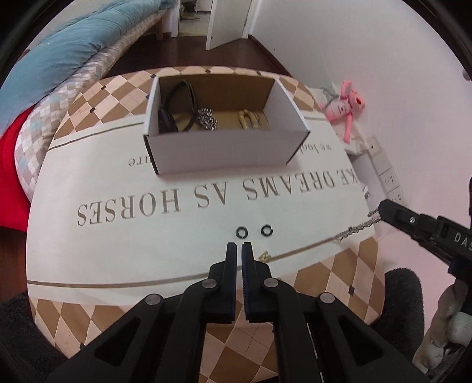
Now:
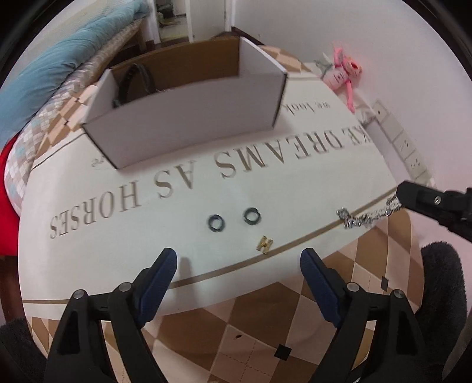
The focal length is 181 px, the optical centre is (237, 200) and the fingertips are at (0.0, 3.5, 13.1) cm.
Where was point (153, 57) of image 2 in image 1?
[199, 78]
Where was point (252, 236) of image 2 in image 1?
[265, 245]
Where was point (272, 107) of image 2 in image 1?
[291, 152]
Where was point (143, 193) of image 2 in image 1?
[183, 201]
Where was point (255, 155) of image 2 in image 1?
[272, 185]
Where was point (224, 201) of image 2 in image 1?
[248, 217]
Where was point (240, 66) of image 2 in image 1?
[267, 103]
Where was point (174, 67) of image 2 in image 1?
[214, 91]
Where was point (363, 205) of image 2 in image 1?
[342, 232]
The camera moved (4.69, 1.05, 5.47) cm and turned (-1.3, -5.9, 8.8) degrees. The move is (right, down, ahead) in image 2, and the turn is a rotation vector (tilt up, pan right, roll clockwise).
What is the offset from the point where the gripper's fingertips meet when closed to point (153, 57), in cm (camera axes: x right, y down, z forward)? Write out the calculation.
Match in image 1: (199, 78)
Lens distortion: too large to triangulate
Depth ≈ 15.2 cm
Right of the camera ≈ -10.3 cm
Down from the camera ≈ -17.5 cm
Offset = (right, down, depth) - fingertips = (-10.3, -17.5, 15.2) - (0.0, 3.5, 13.1) = (-10.3, -21.0, 2.1) cm
Would the fingertips close on that exact spot? no
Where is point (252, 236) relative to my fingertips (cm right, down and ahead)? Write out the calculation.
Match in image 1: (265, 245)
Lens distortion: small
Without the rotation = (265, 245) rotated by (1.3, 5.9, -8.8) degrees = (291, 235)
Disparity in x = 291 - 252 = 39 px
Pixels from centre = 291 - 237 = 54 px
Depth = (focal length × move right - pixels from centre × move ahead) / disparity = (181 × 4.69 - 54 × 5.47) / 39 = (848.89 - 295.38) / 39 = 553.51 / 39 = 14.2 cm
Right of the camera = (x - centre x) × depth / focal length = (252 - 237) × 14.2 / 181 = 1.2 cm
Down from the camera = (y - centre y) × depth / focal length = (236 - 200) × 14.2 / 181 = 2.8 cm
Offset = (right, down, depth) - fingertips = (1.2, 2.8, 14.2) - (0.0, 3.5, 13.1) = (1.2, -0.7, 1.1) cm
Would the fingertips close on that exact spot? maybe
